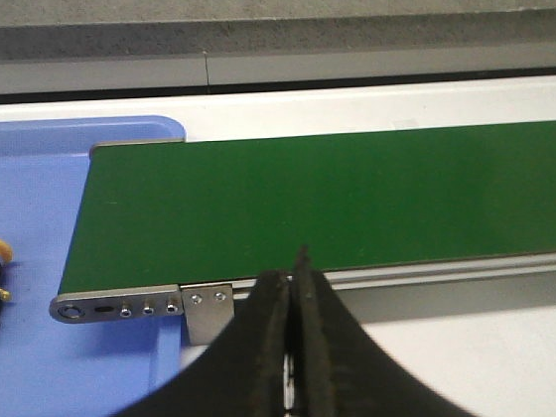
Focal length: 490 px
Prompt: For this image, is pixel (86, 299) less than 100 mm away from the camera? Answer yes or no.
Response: no

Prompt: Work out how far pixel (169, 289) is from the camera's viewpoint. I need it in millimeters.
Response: 323 mm

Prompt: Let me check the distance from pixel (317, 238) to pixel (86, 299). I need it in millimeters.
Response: 159 mm

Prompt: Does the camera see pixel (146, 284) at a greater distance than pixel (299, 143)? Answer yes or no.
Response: no

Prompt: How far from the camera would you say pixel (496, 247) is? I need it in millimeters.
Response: 350 mm

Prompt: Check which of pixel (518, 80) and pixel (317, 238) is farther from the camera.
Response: pixel (518, 80)

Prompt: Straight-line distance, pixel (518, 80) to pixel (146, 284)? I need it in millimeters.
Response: 534 mm

